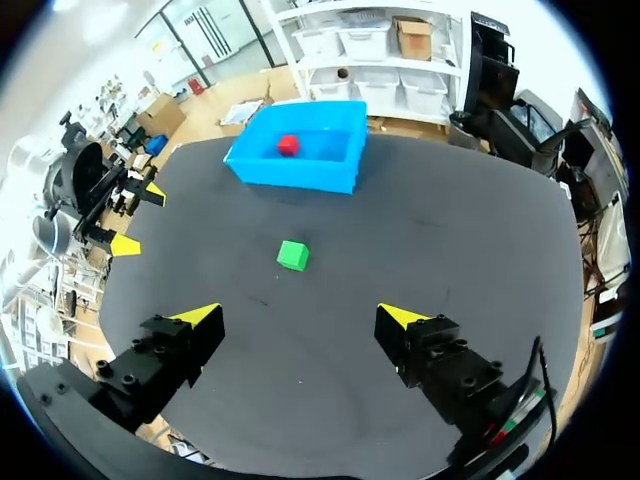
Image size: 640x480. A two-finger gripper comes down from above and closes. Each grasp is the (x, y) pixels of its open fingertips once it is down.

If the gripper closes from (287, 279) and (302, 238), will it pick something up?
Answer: Yes

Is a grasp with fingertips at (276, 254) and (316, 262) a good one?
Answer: Yes

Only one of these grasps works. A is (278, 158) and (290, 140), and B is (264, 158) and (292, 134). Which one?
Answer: A

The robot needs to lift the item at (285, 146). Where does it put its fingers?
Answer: [[274, 162], [300, 136]]

